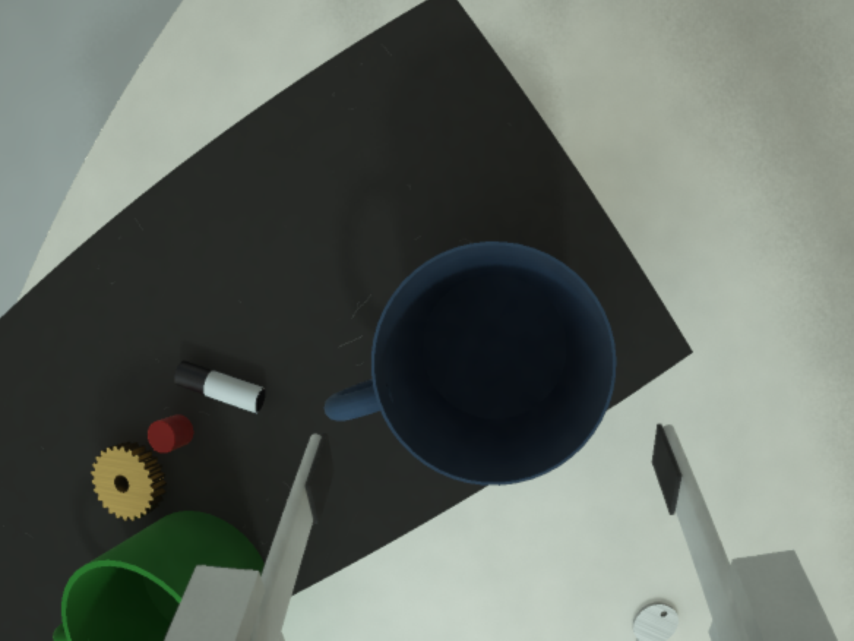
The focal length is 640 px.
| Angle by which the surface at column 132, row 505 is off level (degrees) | 1 |
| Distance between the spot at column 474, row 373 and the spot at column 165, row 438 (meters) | 0.168 |
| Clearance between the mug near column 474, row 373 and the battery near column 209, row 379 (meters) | 0.061 |
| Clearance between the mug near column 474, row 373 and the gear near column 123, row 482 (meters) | 0.135 |
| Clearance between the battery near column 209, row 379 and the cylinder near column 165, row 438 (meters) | 0.018 |
